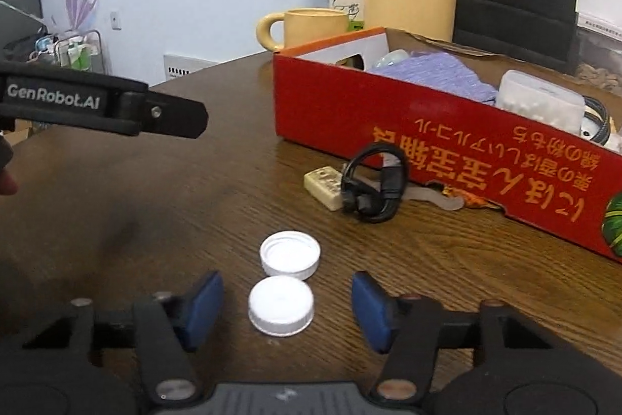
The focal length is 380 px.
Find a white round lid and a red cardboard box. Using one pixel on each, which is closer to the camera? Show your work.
White round lid: at (280, 303), depth ≈ 15.5 cm
Red cardboard box: at (581, 204), depth ≈ 18.4 cm
Compare the depths: 15.5 < 18.4
Closer: white round lid
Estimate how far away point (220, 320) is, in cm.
16.5
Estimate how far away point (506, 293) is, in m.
0.173
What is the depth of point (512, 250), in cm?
20.0
